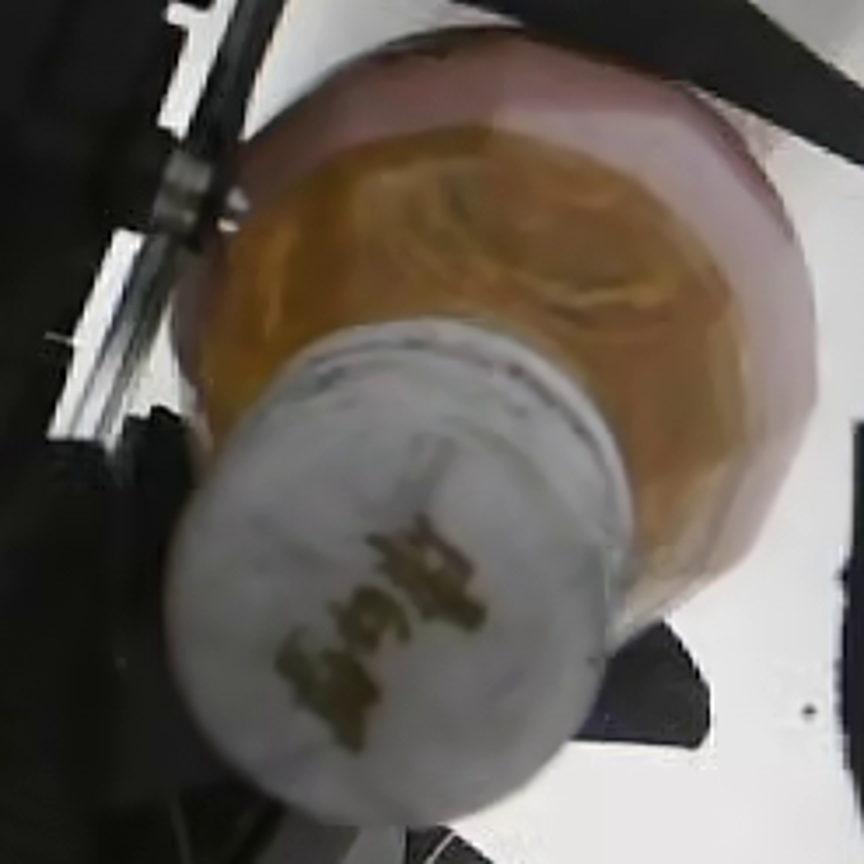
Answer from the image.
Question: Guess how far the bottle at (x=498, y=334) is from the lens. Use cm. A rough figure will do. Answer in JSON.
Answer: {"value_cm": 13}

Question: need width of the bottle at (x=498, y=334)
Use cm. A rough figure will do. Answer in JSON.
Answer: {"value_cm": 6}

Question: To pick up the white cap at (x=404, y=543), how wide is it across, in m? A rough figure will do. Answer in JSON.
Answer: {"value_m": 0.03}

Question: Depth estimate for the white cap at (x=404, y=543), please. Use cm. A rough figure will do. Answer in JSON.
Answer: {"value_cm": 12}

